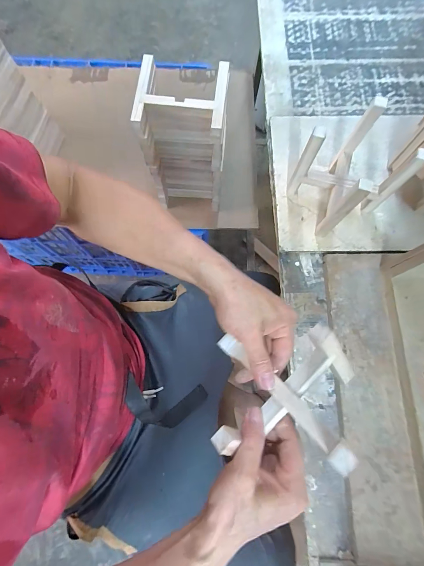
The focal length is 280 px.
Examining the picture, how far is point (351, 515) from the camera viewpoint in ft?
1.33

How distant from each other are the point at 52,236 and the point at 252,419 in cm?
81.7

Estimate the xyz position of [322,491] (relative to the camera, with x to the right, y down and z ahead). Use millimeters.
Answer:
(165, 312, 420)

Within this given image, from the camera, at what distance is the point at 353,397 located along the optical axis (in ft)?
1.44

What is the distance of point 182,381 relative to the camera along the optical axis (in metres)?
0.51

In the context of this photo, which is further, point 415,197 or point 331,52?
point 331,52

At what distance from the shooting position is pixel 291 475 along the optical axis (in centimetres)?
26.7

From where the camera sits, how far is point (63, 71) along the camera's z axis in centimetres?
87.9

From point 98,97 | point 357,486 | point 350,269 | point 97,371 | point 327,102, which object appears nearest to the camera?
point 97,371

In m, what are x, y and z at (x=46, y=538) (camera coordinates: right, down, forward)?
(-0.544, 0.839, 0.892)

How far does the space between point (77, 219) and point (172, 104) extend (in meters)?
0.30

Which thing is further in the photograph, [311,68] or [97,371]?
[311,68]

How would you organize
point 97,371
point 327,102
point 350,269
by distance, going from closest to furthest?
point 97,371
point 350,269
point 327,102

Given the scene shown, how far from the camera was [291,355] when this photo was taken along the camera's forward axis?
1.040 feet

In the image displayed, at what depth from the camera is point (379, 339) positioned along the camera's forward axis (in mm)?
464

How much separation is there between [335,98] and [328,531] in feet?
2.57

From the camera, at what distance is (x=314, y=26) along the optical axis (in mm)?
654

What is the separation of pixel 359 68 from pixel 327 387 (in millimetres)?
674

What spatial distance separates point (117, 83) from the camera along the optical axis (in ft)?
2.89

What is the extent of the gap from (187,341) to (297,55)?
2.197 ft

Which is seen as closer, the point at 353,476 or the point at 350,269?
the point at 353,476

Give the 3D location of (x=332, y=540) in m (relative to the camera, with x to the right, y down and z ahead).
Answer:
(0.172, 0.370, 0.402)

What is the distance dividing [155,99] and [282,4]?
462 mm
